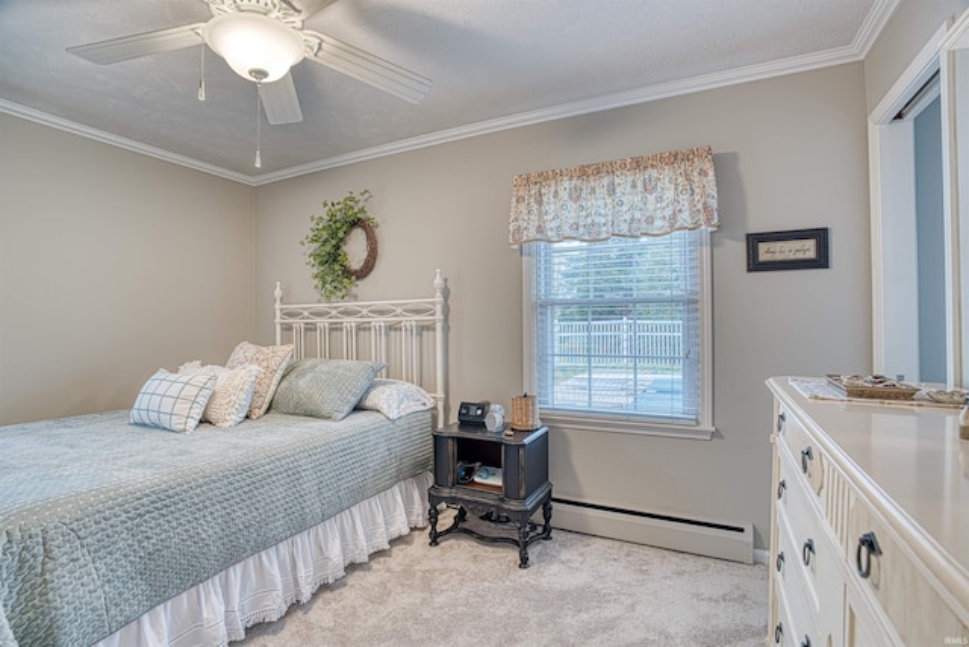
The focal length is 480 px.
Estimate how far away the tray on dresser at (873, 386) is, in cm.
129.9
